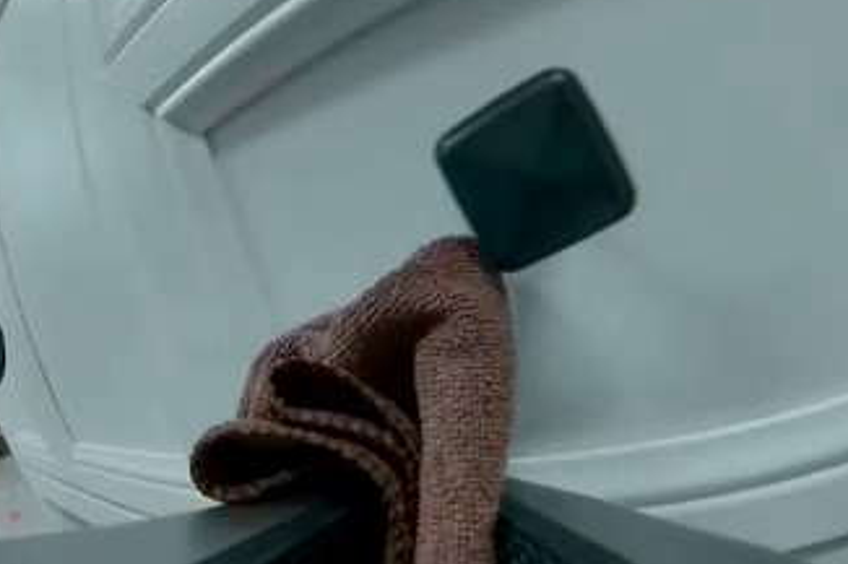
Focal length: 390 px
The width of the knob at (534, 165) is 3 cm.
